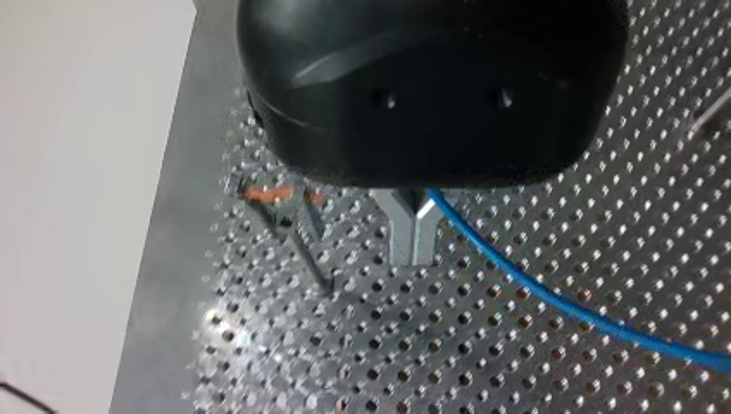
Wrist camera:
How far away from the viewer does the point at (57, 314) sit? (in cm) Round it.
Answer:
38 centimetres.
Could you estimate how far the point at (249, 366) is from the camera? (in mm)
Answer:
356 millimetres.
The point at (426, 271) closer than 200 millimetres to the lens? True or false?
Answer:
False.
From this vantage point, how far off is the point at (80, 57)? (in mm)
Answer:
465 millimetres.
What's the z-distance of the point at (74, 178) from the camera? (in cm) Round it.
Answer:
42 centimetres.
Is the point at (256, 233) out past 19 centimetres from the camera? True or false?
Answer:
True.
